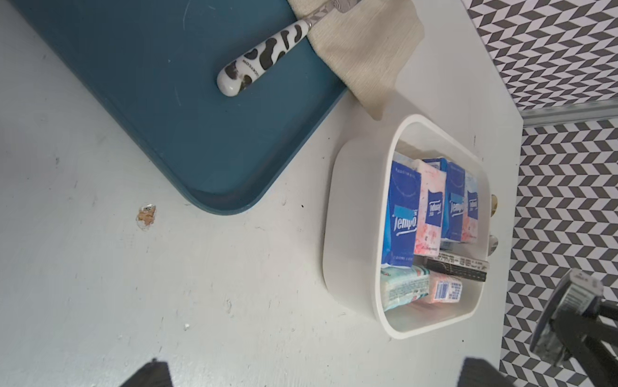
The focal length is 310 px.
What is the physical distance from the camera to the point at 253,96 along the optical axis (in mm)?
215

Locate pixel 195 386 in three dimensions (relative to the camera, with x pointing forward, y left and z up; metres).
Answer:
(0.199, 0.072, -0.114)

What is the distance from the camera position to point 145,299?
17.3cm

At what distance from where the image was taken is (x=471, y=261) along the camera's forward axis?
0.37 m

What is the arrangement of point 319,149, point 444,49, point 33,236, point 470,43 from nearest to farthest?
point 33,236 < point 319,149 < point 444,49 < point 470,43

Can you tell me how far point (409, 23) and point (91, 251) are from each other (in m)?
0.31

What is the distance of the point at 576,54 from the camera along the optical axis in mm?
609

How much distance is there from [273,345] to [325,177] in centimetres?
13.5

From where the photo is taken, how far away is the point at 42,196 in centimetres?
13.8

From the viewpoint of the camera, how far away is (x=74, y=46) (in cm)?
14.0

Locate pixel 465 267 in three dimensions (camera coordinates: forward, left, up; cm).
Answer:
(36.8, -17.6, -7.7)

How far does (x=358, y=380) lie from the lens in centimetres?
33.1

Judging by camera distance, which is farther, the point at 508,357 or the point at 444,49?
the point at 508,357

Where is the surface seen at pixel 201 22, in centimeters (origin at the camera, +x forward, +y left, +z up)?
(18.4, 6.5, 9.7)

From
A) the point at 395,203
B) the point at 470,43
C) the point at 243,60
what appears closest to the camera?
the point at 243,60

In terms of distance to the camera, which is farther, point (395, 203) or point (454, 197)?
point (454, 197)

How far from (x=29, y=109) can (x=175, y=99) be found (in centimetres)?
6.6

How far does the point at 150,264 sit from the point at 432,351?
1.373ft

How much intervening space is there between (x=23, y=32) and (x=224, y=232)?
13.8 centimetres

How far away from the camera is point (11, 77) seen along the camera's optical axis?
0.13 meters

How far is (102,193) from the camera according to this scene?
156 mm

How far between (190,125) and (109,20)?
6.2 cm

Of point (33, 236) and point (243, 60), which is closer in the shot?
point (33, 236)
